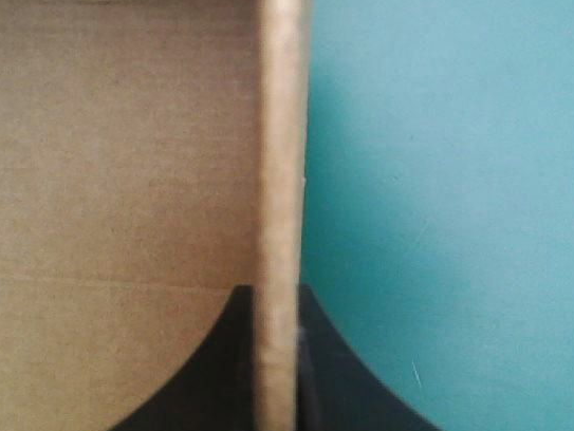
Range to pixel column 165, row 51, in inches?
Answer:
6.2
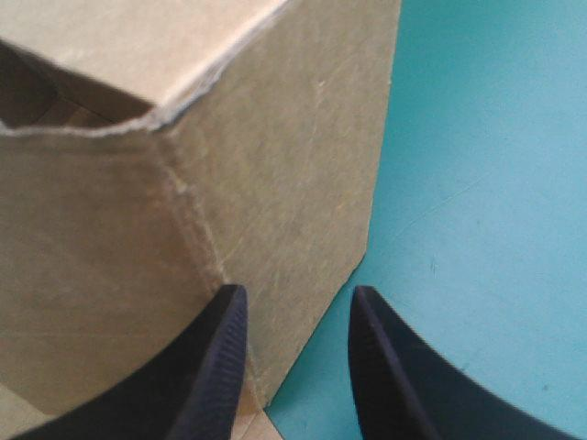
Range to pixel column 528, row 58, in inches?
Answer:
11.7
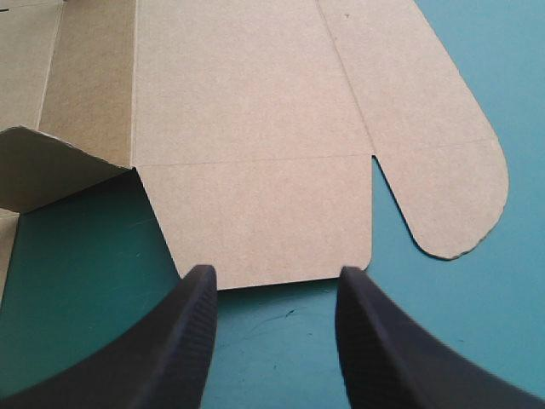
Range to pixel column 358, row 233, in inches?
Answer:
11.5
